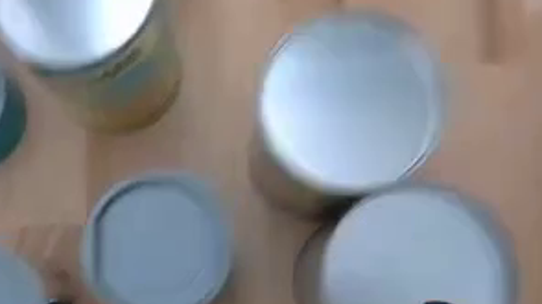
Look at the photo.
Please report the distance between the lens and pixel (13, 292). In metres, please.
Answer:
0.241
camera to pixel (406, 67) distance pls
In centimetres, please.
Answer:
22.7
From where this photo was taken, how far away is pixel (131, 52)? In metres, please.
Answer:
0.232
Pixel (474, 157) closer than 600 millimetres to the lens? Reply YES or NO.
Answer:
YES.
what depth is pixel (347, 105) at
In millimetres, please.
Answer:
223
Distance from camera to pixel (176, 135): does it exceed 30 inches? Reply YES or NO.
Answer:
NO.
